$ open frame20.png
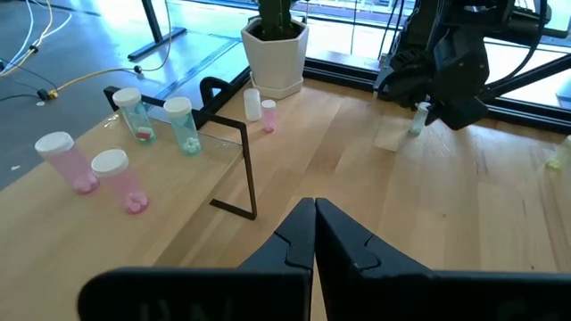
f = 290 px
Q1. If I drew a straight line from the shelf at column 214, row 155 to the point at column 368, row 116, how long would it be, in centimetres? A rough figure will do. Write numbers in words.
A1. Forty-one centimetres

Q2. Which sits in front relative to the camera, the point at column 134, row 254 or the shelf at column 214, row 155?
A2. The point at column 134, row 254

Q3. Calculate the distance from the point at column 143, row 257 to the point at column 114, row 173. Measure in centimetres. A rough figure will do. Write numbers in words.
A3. Seven centimetres

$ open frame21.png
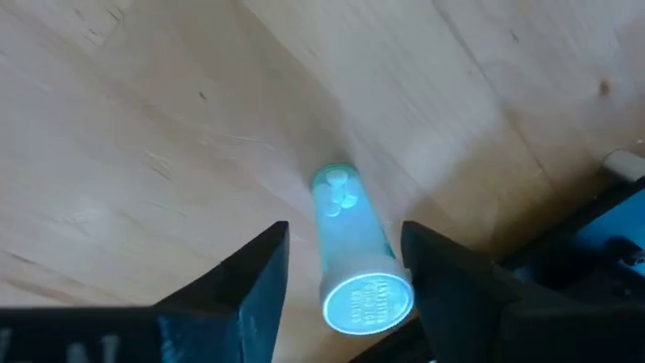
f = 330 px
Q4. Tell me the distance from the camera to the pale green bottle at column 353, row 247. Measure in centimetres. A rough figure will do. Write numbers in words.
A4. Ten centimetres

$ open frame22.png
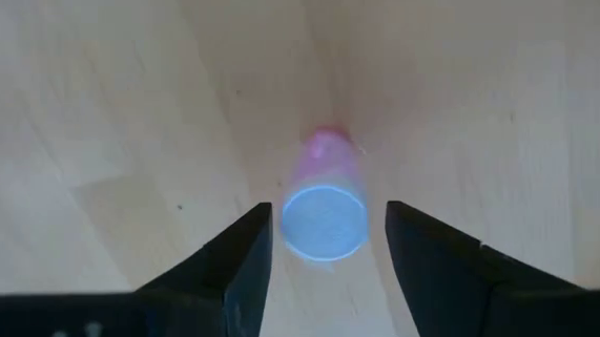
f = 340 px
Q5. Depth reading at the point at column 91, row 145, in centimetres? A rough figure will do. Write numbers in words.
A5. Seventeen centimetres

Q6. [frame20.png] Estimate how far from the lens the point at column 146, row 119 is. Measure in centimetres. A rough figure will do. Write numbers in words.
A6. Thirty-four centimetres

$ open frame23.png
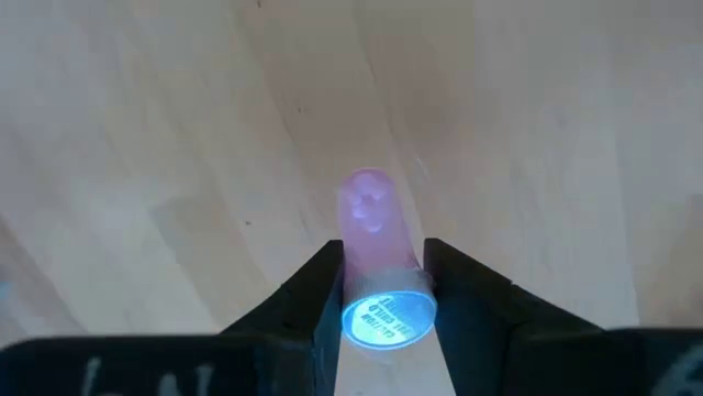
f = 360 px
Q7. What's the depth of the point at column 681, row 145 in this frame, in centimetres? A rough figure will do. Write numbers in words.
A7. Sixteen centimetres

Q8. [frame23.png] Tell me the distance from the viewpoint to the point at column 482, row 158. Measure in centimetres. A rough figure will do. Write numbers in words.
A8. Seventeen centimetres

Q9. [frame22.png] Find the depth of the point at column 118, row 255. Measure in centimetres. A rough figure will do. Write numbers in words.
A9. Twenty centimetres

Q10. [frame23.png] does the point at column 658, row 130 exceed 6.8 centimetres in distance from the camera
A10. Yes

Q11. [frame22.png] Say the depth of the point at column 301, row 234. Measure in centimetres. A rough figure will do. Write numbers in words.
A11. Eleven centimetres

